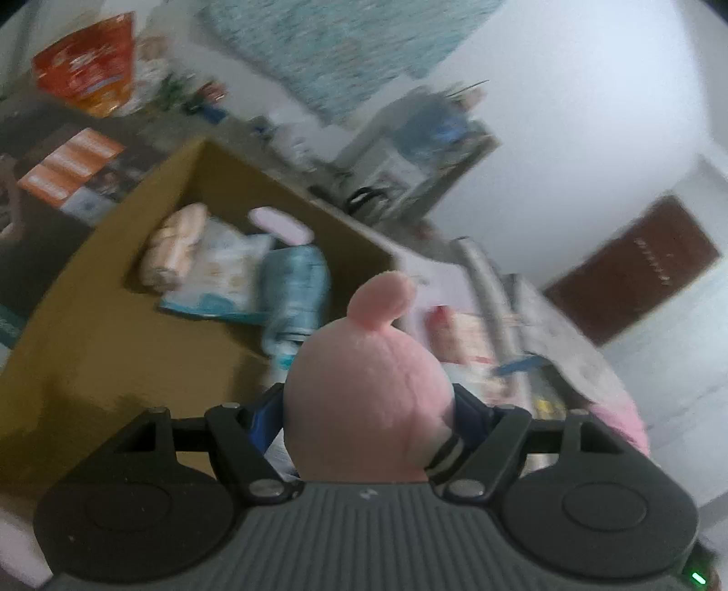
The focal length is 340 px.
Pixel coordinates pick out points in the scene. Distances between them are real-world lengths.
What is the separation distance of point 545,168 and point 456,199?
652 mm

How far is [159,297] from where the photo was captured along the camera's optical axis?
0.297 metres

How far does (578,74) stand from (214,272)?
2164 millimetres

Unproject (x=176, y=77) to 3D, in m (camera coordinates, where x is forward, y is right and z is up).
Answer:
(1.125, -0.895, 1.088)

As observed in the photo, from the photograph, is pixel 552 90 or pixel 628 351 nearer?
pixel 552 90

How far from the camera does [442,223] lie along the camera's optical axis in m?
2.147

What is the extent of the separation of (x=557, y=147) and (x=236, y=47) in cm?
189.2

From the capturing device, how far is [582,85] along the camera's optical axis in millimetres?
1388

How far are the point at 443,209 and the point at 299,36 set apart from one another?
134.4 cm

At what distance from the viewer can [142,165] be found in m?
0.418

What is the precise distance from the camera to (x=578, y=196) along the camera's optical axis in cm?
204.2

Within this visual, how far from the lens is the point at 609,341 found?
2.255 meters

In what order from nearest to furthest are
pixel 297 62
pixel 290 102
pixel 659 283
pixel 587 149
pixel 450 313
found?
pixel 450 313 → pixel 297 62 → pixel 290 102 → pixel 587 149 → pixel 659 283

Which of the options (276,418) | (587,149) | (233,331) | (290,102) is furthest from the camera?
(587,149)

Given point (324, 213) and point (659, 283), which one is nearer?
point (324, 213)

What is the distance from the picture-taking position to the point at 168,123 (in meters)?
1.107

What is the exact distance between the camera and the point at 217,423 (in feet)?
0.277

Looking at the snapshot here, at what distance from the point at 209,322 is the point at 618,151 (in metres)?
2.648

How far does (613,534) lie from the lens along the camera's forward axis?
3.9cm

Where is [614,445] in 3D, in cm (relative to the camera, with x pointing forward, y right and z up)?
(6.8, 6.6, -3.6)

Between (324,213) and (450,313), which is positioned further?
(450,313)

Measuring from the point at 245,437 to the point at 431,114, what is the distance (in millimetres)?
1739

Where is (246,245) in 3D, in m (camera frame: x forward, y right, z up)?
(0.363, -0.137, 0.073)
